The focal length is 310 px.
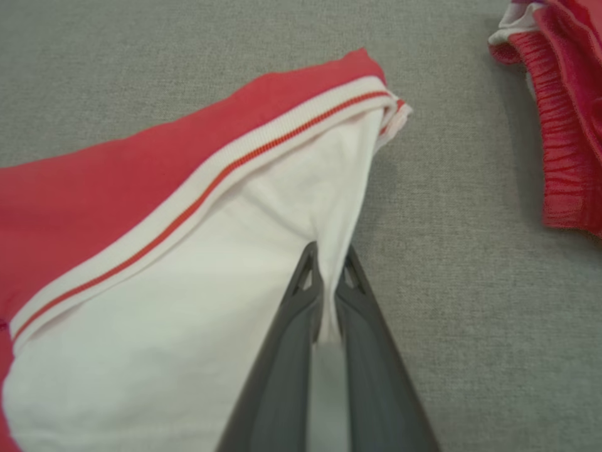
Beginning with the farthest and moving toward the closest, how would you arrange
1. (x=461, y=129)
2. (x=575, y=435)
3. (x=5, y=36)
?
(x=5, y=36), (x=461, y=129), (x=575, y=435)

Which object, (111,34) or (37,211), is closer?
(37,211)

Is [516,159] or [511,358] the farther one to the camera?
[516,159]

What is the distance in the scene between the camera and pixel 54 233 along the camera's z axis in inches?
5.75

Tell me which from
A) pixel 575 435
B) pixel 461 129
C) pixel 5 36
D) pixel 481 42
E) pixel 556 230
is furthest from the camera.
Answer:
pixel 5 36

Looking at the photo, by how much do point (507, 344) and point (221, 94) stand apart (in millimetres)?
186

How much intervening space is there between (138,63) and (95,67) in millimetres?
27

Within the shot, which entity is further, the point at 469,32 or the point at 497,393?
the point at 469,32

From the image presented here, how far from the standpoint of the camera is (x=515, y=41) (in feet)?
0.468

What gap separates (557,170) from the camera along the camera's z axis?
0.116m

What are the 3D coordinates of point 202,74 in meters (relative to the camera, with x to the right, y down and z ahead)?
(-0.057, -0.088, 0.179)

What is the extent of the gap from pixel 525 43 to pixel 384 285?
0.135 metres

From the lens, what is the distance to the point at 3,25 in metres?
0.214

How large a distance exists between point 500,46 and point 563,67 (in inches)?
2.46

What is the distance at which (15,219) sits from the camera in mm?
152

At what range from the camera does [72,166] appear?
0.161 m

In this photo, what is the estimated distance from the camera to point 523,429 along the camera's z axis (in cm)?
11.4

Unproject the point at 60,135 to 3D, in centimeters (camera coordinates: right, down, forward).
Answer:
(-13.2, -5.0, 17.0)

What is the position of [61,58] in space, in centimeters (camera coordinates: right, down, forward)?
(-15.1, -10.5, 19.3)

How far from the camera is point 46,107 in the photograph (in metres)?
0.179

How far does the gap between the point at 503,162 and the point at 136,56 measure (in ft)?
0.717

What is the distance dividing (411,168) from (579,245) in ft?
0.279

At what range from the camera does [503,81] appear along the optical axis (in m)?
0.168
